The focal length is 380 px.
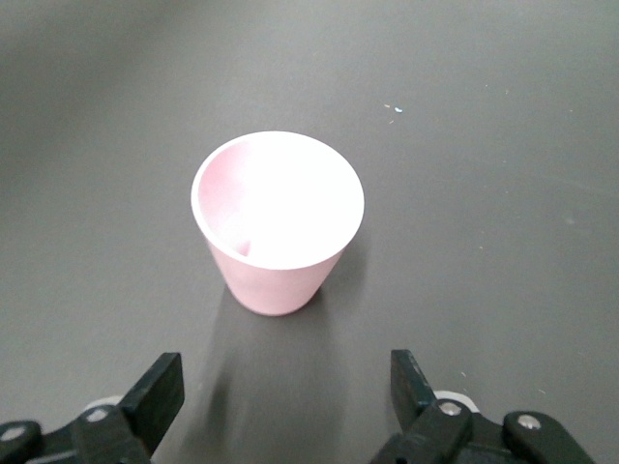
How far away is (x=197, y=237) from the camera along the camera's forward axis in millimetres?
237

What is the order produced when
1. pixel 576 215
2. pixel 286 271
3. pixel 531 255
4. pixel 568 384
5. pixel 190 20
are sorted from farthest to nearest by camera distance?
pixel 190 20
pixel 576 215
pixel 531 255
pixel 568 384
pixel 286 271

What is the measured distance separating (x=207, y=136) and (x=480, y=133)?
0.757 feet

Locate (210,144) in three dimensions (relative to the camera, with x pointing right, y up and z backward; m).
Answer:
(-0.077, 0.069, -0.280)

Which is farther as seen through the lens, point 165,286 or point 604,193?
point 604,193

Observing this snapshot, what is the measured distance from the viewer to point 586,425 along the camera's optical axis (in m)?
0.203

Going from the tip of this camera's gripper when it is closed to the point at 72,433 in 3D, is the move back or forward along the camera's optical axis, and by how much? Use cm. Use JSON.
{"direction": "back", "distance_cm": 6.5}

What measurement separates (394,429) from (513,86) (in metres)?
0.347

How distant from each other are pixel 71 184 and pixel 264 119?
0.480 feet

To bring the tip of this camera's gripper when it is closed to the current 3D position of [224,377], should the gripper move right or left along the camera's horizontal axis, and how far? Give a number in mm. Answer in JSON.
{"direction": "left", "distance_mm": 35}

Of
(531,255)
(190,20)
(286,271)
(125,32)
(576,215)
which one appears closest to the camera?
(286,271)

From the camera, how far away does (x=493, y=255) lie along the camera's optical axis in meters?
0.258

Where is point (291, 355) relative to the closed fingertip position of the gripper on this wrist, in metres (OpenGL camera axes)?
(-0.001, -0.003, -0.041)

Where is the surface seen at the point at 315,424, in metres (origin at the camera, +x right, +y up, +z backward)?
(0.002, -0.095, -0.187)

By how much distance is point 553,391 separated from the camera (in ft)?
0.693

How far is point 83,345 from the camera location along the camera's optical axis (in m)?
0.194

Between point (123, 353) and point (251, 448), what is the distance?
0.082 m

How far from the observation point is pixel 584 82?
0.393m

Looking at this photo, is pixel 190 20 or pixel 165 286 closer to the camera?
pixel 165 286

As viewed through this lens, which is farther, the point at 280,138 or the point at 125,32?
the point at 125,32

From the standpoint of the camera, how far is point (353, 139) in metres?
0.302

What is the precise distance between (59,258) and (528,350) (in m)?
0.284

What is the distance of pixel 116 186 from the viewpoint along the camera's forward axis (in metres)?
0.250

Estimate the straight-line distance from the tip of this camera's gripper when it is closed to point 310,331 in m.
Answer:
0.051

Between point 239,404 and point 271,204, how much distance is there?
10.7cm

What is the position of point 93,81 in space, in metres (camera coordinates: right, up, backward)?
(-0.178, 0.125, -0.302)

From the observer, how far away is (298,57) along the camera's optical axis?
1.159 feet
